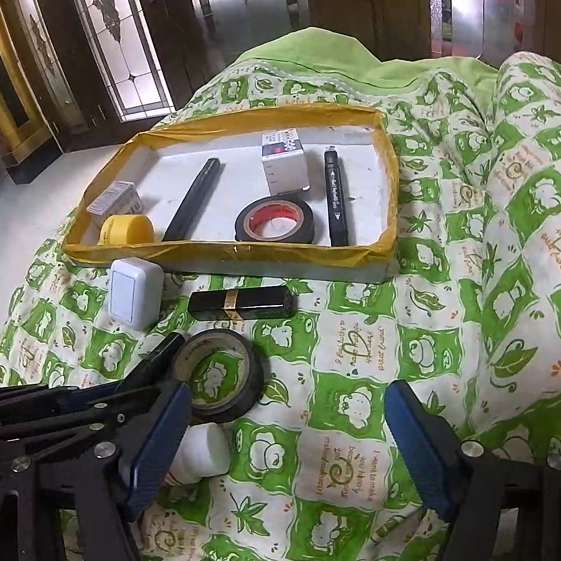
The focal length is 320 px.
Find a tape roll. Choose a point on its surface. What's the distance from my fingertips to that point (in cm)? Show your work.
Where the fingertips would meet: pixel (291, 387), depth ≈ 12.9 cm
Tape roll: pixel (262, 211), depth ≈ 25.4 cm
Ahead = object depth - fingertip depth = 25.4 - 12.9 = 12.5 cm
Right of the fingertips ≈ -2.3 cm
Down from the fingertips ≈ -10.9 cm
Straight-line distance = √(ahead² + right² + down²) = √(12.5² + (-2.3)² + (-10.9)²) = 16.7 cm
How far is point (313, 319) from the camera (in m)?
0.204
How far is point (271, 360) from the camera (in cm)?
19.4
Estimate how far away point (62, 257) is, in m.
0.261
